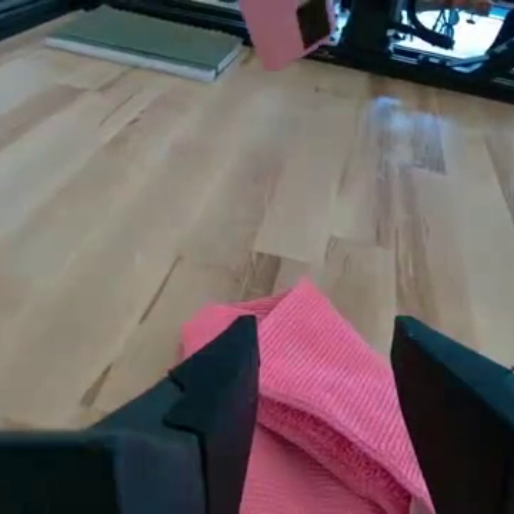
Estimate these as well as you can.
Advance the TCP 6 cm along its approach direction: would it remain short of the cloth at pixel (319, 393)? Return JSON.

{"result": false}

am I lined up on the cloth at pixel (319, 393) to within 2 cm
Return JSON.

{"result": false}

